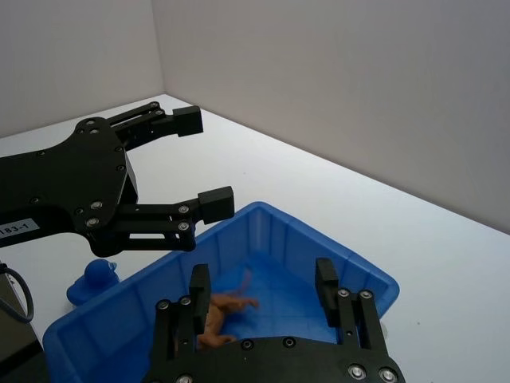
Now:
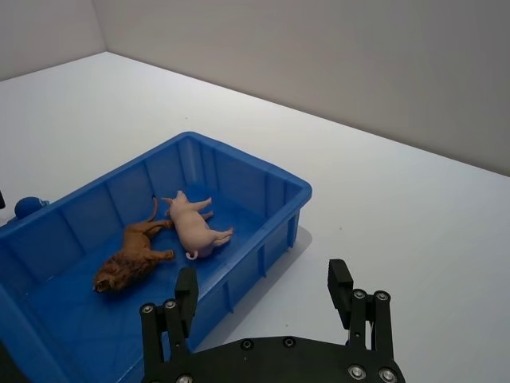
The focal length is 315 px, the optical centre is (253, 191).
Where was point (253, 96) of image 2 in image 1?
[310, 153]
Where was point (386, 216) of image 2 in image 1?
[468, 313]
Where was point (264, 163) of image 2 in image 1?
[342, 248]
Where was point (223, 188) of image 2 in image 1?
[290, 263]
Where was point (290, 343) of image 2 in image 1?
on the gripper
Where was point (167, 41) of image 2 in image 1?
[227, 92]
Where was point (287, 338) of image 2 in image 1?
on the gripper
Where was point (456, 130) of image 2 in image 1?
out of view
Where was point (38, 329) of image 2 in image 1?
out of view
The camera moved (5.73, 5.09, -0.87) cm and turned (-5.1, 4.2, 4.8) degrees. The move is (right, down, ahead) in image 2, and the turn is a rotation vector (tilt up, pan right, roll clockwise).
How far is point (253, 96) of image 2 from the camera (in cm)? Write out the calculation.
In image 1: (310, 153)
Lens distortion: small
Corrected for the turn = (310, 153) rotated by (5.1, -4.2, -4.8) degrees = (283, 121)
Disparity in x = 283 - 253 = 30 px
Pixels from centre = 283 - 253 = 30 px
Depth = (focal length * move right - pixels from centre * move ahead) / disparity = (315 * 5.73 - 30 * (-0.87)) / 30 = (1804.95 - (-26.1)) / 30 = 1831.05 / 30 = 61.0 cm
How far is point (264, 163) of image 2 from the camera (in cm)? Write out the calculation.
In image 1: (342, 248)
Lens distortion: small
Corrected for the turn = (342, 248) rotated by (5.1, -4.2, -4.8) degrees = (320, 212)
Disparity in x = 320 - 264 = 56 px
Pixels from centre = 320 - 253 = 67 px
Depth = (focal length * move right - pixels from centre * move ahead) / disparity = (315 * 5.73 - 67 * (-0.87)) / 56 = (1804.95 - (-58.29)) / 56 = 1863.24 / 56 = 33.3 cm
